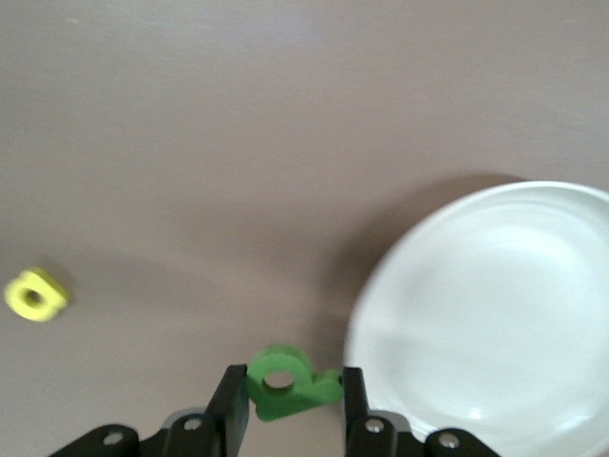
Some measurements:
Query: From the camera's point of view, is the beige plate at (521, 314) or pixel (461, 45) farther away?
Result: The beige plate at (521, 314)
Query: I'd like to know the distance between pixel (66, 40) and the beige plate at (521, 314).
Result: About 291mm
Query: I'd like the distance from the camera to pixel (153, 344).
Result: About 255mm
